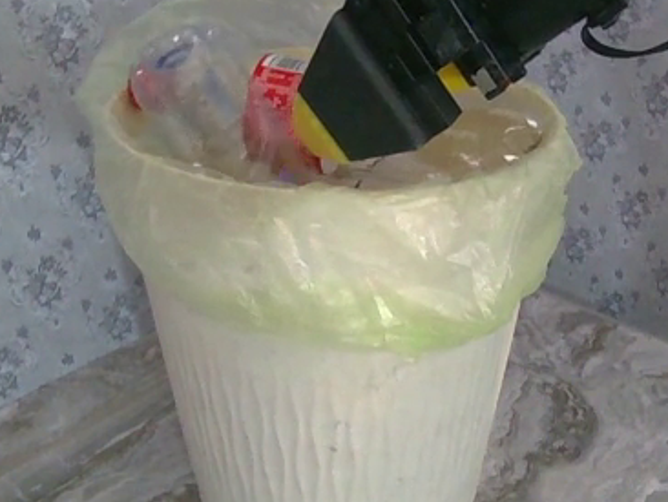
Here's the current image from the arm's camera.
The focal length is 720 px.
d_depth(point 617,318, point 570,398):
8 in
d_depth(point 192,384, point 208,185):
4 in
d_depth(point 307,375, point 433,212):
2 in
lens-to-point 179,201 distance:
13 in
